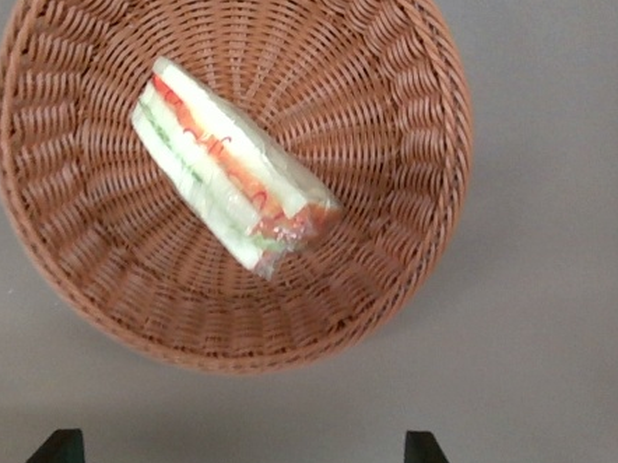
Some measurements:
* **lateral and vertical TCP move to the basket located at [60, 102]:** left: 13.5 cm, up: 12.5 cm
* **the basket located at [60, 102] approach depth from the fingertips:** 21.2 cm
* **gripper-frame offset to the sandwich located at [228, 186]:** left: 1.8 cm, up: 7.2 cm, forward: 13.0 cm
